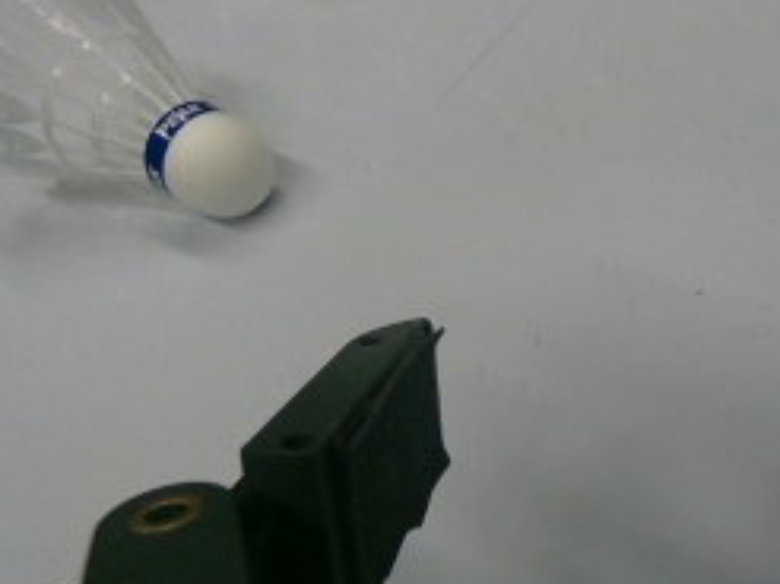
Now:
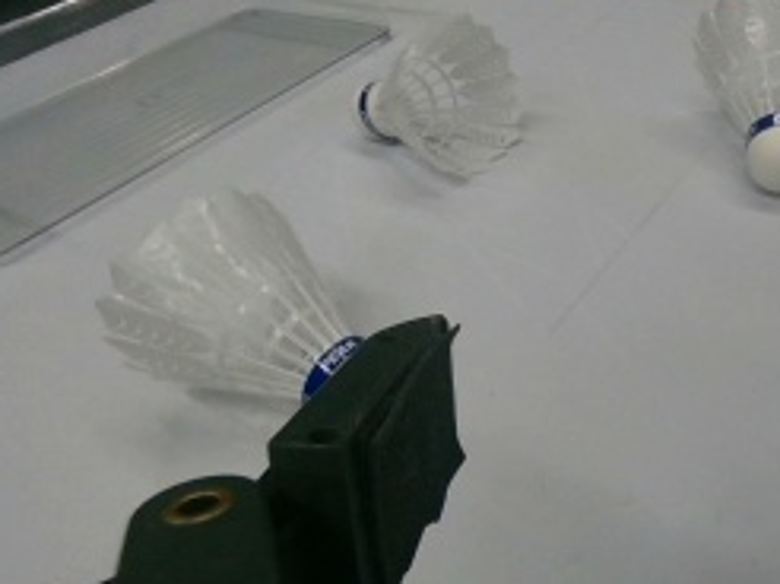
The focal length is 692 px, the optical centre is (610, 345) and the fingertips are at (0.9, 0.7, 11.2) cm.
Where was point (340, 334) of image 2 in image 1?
[181, 97]
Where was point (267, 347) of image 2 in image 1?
[98, 115]
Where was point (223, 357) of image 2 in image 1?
[49, 127]
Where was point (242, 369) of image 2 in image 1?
[74, 142]
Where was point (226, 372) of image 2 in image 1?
[57, 147]
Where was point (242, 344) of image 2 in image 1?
[67, 112]
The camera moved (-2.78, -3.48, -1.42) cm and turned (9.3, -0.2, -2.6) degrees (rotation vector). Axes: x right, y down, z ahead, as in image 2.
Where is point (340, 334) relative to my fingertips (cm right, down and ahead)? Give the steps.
Same point in image 1: (181, 97)
Lens distortion: small
Corrected for the turn = (181, 97) rotated by (-9.3, 0.2, 2.6) degrees = (212, 200)
Disparity in y = 200 - 334 = -134 px
Pixels from centre = 200 - 345 = -145 px
Depth = (focal length * move down - pixels from centre * move ahead) / disparity = (692 * (-3.48) - (-145) * (-1.42)) / (-134) = (-2408.16 - 205.9) / (-134) = -2614.06 / (-134) = 19.5 cm
Right of the camera = (x - centre x) * depth / focal length = (340 - 610) * 19.5 / 692 = -7.6 cm
Down from the camera = (y - centre y) * depth / focal length = (334 - 345) * 19.5 / 692 = -0.3 cm
Offset = (right, down, depth) - fingertips = (-7.6, -0.3, 19.5) - (0.9, 0.7, 11.2) = (-8.5, -1.0, 8.3) cm
Between the fingers? no
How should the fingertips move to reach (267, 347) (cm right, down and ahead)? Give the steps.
Same point in image 1: (98, 115)
Lens distortion: small
Corrected for the turn = (98, 115) rotated by (-9.3, 0.2, 2.6) degrees = (131, 213)
Disparity in x = 131 - 267 = -136 px
Pixels from centre = 131 - 610 = -479 px
Depth = (focal length * move right - pixels from centre * move ahead) / disparity = (692 * (-2.78) - (-479) * (-1.42)) / (-136) = (-1923.76 - 680.18) / (-136) = -2603.94 / (-136) = 19.1 cm
Right of the camera = (x - centre x) * depth / focal length = (267 - 610) * 19.1 / 692 = -9.5 cm
Down from the camera = (y - centre y) * depth / focal length = (347 - 345) * 19.1 / 692 = 0.1 cm
Offset = (right, down, depth) - fingertips = (-9.5, 0.1, 19.1) - (0.9, 0.7, 11.2) = (-10.4, -0.6, 7.9) cm
Between the fingers? no
